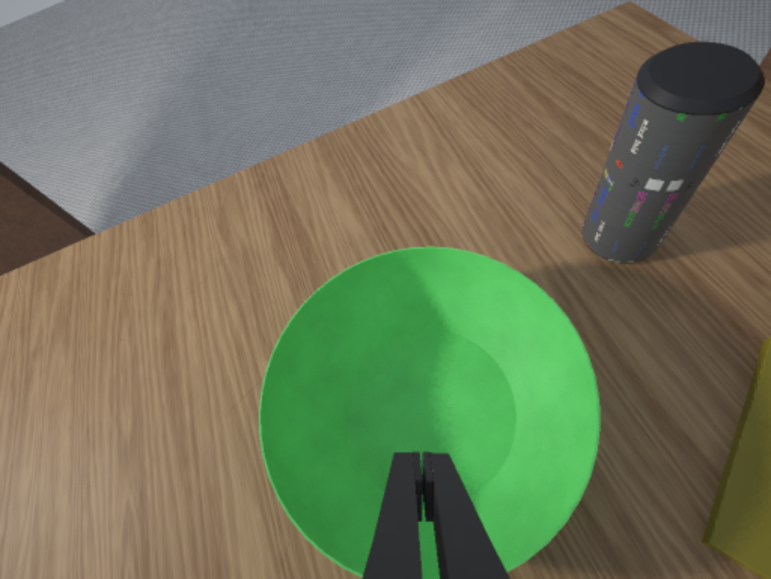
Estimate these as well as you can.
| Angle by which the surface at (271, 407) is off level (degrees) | 79° |
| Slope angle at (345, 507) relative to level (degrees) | 51° |
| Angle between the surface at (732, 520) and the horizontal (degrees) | 0° |
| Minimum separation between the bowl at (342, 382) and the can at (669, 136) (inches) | 3.1 inches |
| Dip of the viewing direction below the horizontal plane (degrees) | 58° |
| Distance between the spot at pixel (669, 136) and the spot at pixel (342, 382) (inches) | 9.4 inches |
